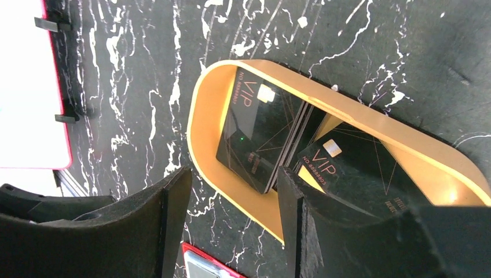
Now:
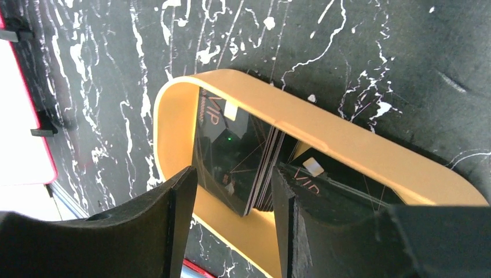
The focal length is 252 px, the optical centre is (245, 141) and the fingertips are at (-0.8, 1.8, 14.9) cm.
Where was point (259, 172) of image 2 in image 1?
[283, 151]
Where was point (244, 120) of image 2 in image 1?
[275, 102]
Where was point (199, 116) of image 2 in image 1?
[233, 99]
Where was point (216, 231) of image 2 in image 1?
[237, 205]
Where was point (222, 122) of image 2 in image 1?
[254, 104]
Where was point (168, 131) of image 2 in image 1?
[201, 113]
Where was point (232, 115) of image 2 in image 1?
[265, 98]
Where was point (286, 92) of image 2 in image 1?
[313, 81]
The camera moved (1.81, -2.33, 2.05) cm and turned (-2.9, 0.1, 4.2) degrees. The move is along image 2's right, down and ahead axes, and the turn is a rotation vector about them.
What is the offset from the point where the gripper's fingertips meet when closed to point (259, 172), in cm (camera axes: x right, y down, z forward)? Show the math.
In image 1: (283, 151)
Lens distortion: small
With the camera's turn undone = (283, 151) rotated by (2.9, -0.1, -4.2) degrees = (283, 135)
Parallax in y = 135 - 172 = -37 px
Pixels from centre = 135 - 141 = -6 px
Depth = (focal length * move down - pixels from centre * move ahead) / parallax = (252 * (-2.33) - (-6) * 2.05) / (-37) = (-587.16 - (-12.3)) / (-37) = -574.86 / (-37) = 15.5 cm
Right of the camera = (x - centre x) * depth / focal length = (259 - 245) * 15.5 / 252 = 0.9 cm
Down from the camera = (y - centre y) * depth / focal length = (172 - 141) * 15.5 / 252 = 1.9 cm
From the fingertips = (right, down, depth) - fingertips = (0.9, 1.9, 15.5) - (-0.8, 1.8, 14.9) = (1.7, 0.1, 0.6) cm
Between the fingers? yes
